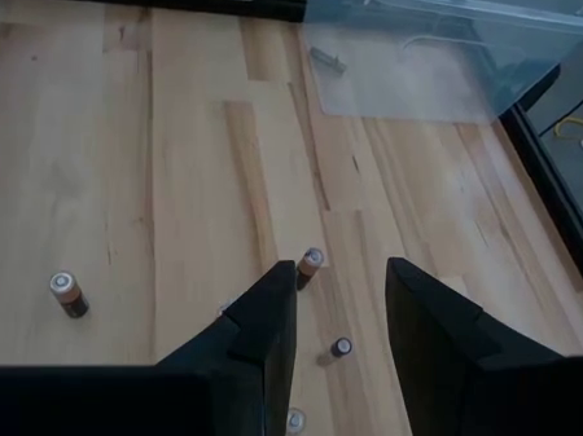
To aim at the copper-and-black battery at [65, 289], where should the TCP go, across and up or down, in cm?
Answer:
13.8 centimetres left, 7.1 centimetres down
the depth at the copper-topped battery at [310, 263], in cm?
Answer:
28.3 centimetres
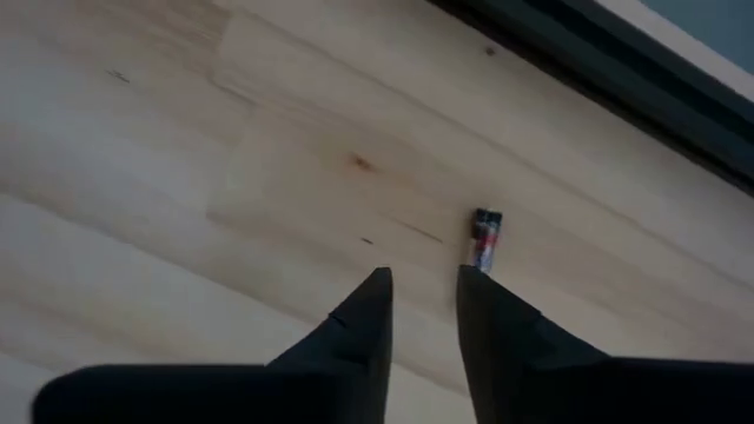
To aim at the copper-and-black battery, where should the TCP go, across and up or down, in cm?
Answer:
3.2 centimetres right, 0.0 centimetres up
the depth at the copper-and-black battery, in cm?
Answer:
15.2 centimetres
